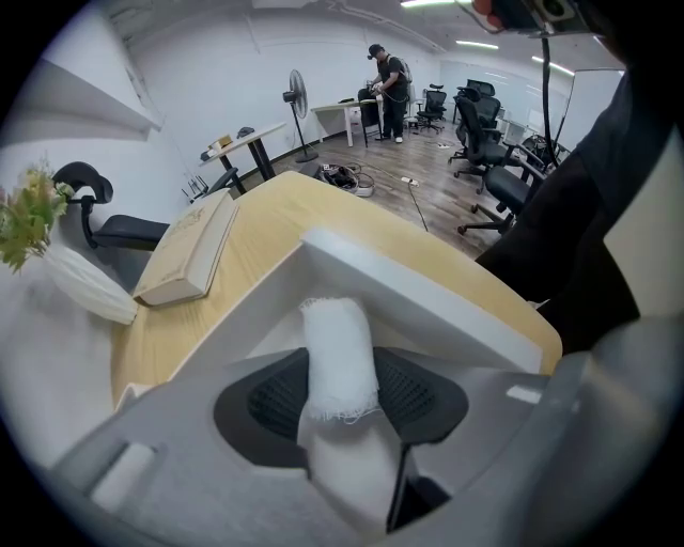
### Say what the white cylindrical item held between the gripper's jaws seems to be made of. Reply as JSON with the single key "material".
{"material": "gauze-like woven fabric"}

### The box at 420,297 or the point at 306,258: which one is farther away from the camera?
The point at 306,258.

### What's the length of the vector from the point at 404,354 to the box at 420,297 in inches?
1.3 in.

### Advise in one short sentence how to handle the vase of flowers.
Grip the vase gently around its body and keep it upright so that it doesn't tip or crush the flowers.

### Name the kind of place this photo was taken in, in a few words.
An office room

